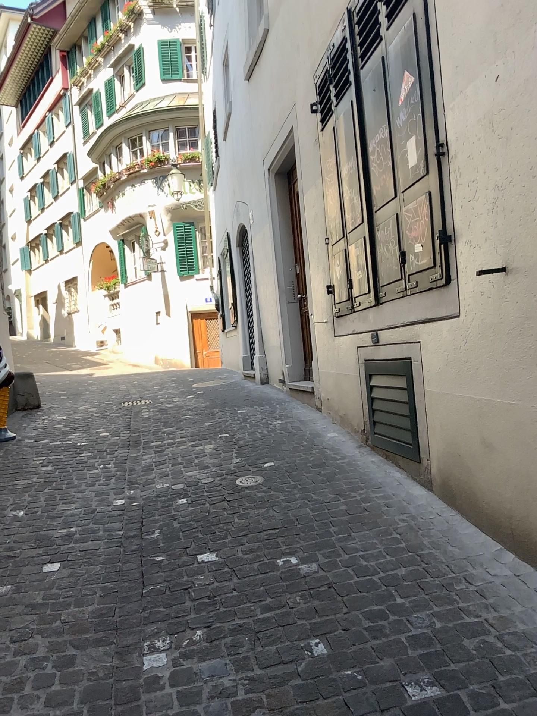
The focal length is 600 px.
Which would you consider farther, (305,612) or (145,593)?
(145,593)

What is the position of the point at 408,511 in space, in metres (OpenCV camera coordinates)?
(0.75, 0.84, 3.22)

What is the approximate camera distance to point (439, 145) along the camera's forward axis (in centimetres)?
290

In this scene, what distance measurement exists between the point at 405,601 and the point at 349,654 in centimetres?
39

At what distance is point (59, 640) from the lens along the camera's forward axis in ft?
7.59

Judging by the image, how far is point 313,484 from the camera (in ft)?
12.5

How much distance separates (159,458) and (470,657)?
3.12 m

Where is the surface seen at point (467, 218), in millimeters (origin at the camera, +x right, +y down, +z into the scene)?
(899, -627, 2721)

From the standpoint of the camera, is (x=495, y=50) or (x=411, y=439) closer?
(x=495, y=50)

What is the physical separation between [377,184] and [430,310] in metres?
1.04

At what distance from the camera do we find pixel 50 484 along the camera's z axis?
13.8 feet

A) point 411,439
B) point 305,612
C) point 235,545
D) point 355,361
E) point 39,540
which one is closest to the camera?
point 305,612

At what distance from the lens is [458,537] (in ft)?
9.39

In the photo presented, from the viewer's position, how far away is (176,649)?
222cm

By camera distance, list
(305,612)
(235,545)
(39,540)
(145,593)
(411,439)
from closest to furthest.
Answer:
(305,612), (145,593), (235,545), (39,540), (411,439)

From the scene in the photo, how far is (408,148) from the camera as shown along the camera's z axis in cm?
326

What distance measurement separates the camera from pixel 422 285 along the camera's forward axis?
3.32 m

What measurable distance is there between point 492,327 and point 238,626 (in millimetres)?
1634

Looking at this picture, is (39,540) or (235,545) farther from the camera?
(39,540)

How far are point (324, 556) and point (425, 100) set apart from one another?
7.49 feet

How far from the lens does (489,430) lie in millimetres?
2734

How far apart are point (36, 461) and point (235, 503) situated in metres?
2.00

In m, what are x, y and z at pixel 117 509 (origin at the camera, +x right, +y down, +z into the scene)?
(-0.93, 0.94, 3.66)
